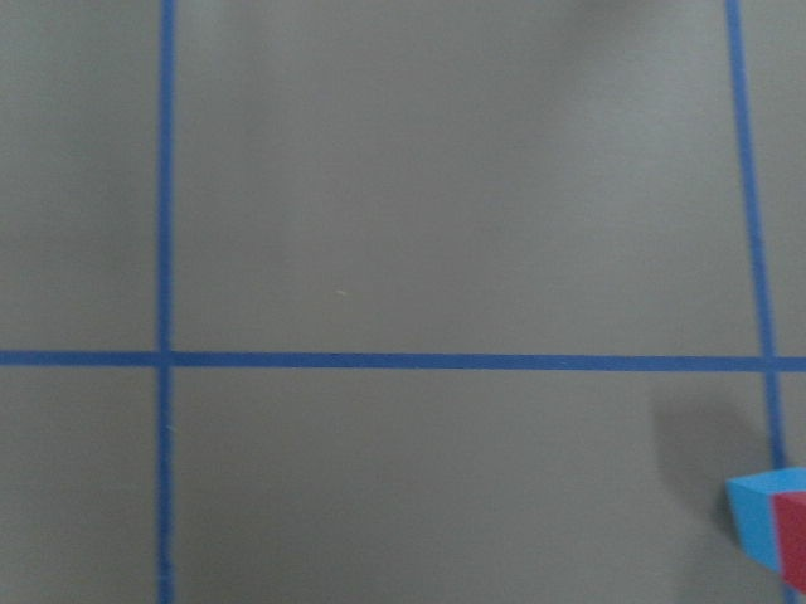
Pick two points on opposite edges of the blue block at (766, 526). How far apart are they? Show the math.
True span ≈ 5.6 cm
Endpoints: (766, 472), (766, 565)
Apparent span = 565 − 472 = 93 px
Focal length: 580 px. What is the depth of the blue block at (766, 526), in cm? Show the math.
Depth = focal length × true span ÷ apparent span = 580 × 5.6 ÷ 93 = 34.9 cm
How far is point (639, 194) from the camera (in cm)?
39.7
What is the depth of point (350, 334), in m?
0.388
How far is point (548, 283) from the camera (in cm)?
39.2
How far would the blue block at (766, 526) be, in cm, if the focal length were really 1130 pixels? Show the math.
Depth = focal length × true span ÷ apparent span = 1130 × 5.6 ÷ 93 = 68.0 cm
